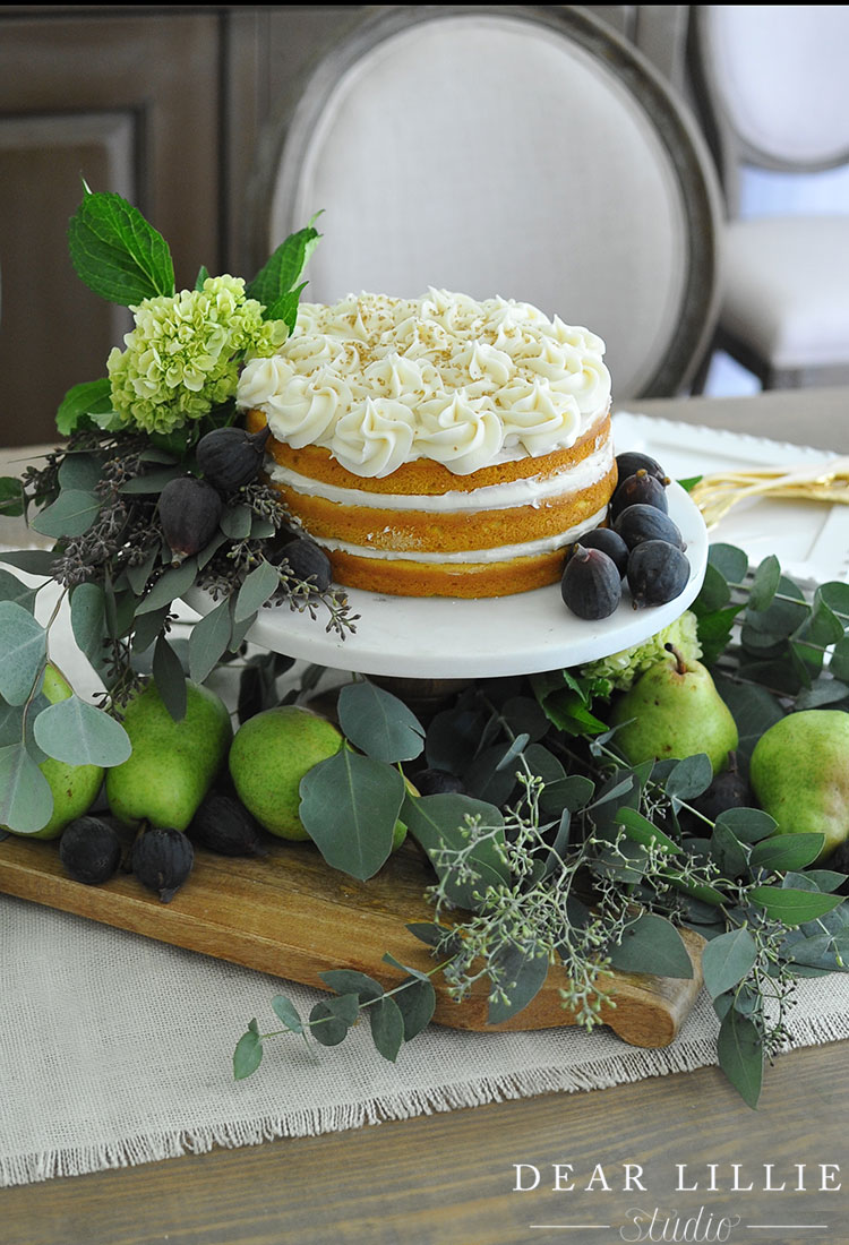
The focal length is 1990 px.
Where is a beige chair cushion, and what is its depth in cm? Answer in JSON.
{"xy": [495, 185], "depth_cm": 206.7}
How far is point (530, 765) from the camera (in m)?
1.130
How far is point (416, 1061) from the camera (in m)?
1.051
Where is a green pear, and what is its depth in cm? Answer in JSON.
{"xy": [170, 757], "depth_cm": 113.6}
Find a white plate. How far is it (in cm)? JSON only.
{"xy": [477, 625], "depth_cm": 111.8}
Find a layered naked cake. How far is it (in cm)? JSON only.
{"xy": [438, 439], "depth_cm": 110.6}
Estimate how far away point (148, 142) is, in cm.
253.2
